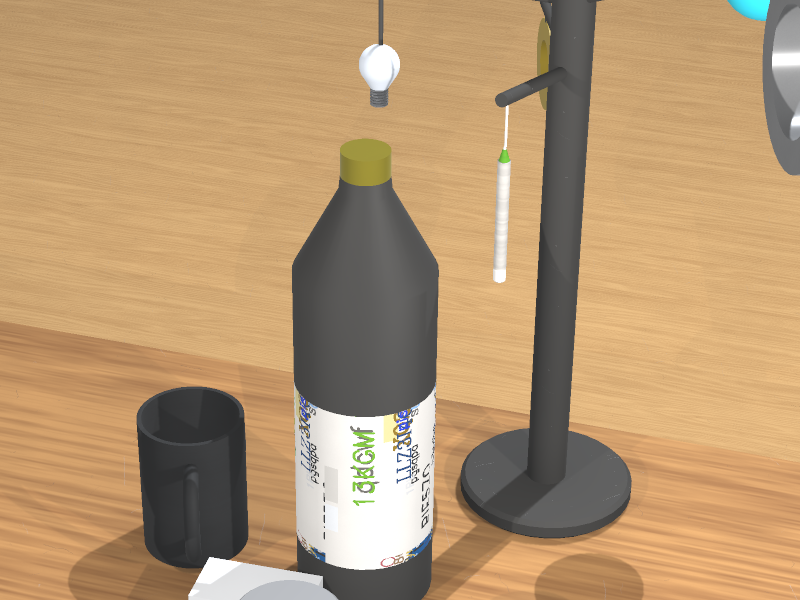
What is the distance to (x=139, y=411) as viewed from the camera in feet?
4.230

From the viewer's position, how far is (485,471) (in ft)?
4.528

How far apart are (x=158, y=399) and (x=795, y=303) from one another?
1.740 metres

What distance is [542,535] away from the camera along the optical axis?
133.3 cm

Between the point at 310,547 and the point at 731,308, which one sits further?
the point at 731,308

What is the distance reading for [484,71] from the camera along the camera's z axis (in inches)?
141.30

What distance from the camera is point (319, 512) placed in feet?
4.040

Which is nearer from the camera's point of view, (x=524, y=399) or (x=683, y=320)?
(x=524, y=399)

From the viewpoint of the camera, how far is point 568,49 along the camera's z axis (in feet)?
3.952

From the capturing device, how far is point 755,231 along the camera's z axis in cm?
307.1

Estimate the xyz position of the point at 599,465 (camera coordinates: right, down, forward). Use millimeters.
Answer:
(140, 116, 1388)

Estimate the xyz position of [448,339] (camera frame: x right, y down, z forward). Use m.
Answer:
(0.068, 0.056, 2.783)

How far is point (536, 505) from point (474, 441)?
10.5 centimetres

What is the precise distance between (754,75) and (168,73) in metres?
1.061

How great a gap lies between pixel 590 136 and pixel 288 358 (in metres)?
0.864

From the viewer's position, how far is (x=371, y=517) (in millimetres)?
1221

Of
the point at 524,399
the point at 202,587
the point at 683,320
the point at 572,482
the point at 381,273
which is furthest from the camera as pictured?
the point at 683,320
